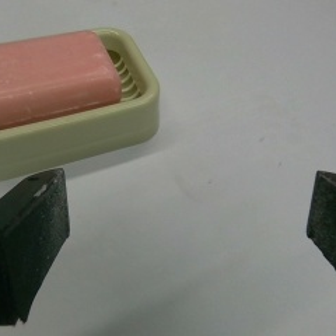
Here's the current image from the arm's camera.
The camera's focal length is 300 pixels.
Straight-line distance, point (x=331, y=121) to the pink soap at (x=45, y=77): 20 centimetres.
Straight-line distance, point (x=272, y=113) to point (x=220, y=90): 4 centimetres.
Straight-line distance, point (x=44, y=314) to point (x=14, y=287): 9 centimetres.
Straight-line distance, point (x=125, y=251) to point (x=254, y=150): 11 centimetres.
